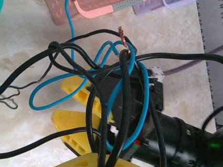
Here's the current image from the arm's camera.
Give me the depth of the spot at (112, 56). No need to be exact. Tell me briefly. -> Close to 42 cm.
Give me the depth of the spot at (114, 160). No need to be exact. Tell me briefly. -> Close to 8 cm.
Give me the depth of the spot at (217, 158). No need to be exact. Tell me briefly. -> Close to 18 cm.
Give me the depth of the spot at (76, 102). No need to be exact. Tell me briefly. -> Close to 36 cm.
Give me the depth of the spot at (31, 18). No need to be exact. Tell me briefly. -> Close to 32 cm.
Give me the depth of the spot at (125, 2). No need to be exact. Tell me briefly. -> Close to 34 cm.
